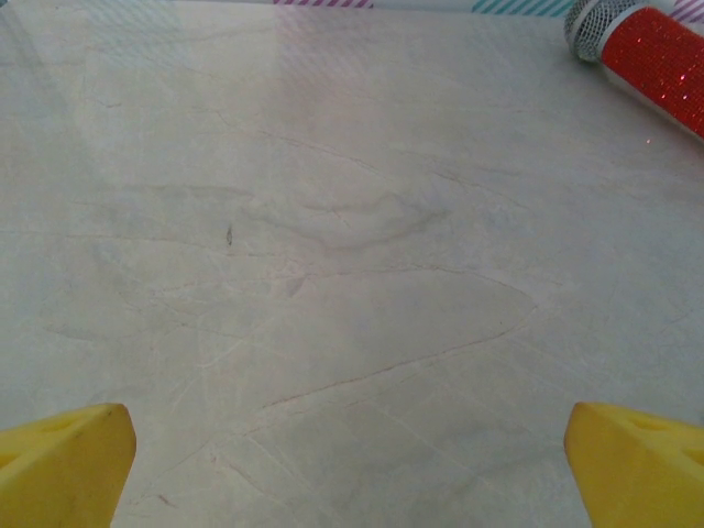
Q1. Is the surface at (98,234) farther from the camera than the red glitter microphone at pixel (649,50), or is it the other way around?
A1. the red glitter microphone at pixel (649,50)

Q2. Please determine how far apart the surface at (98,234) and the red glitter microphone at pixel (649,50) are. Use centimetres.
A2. 32.5 centimetres

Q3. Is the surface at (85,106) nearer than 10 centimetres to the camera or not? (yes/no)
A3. no

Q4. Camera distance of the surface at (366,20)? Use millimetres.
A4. 348 millimetres

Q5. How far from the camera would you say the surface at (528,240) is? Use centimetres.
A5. 20.6 centimetres

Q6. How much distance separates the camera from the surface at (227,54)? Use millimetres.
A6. 306 millimetres

